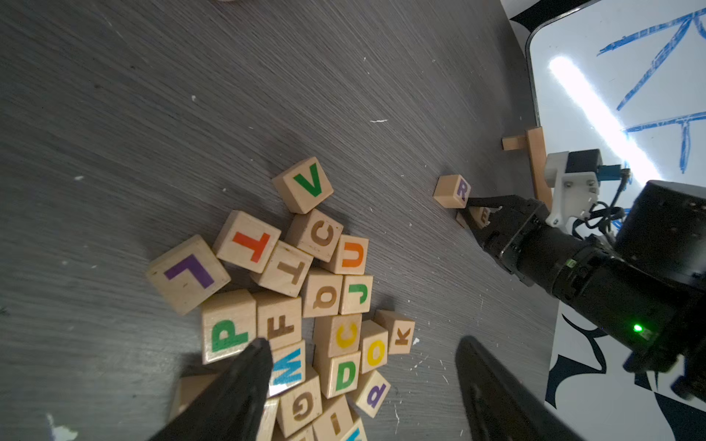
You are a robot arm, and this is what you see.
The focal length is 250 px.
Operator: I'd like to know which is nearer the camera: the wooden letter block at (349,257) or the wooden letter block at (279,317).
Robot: The wooden letter block at (279,317) is the nearer one.
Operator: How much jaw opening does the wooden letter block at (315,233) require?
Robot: It's about 3.8 centimeters across.
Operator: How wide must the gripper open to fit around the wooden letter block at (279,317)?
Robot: Approximately 2.9 centimeters.
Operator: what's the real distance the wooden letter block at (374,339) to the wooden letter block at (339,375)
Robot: roughly 4.0 centimeters
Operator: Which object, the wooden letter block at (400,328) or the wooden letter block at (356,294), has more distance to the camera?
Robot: The wooden letter block at (400,328), I'd say.
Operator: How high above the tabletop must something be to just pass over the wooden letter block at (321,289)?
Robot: It reaches 3.0 centimeters.
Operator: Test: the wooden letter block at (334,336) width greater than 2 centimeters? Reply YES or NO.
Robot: YES
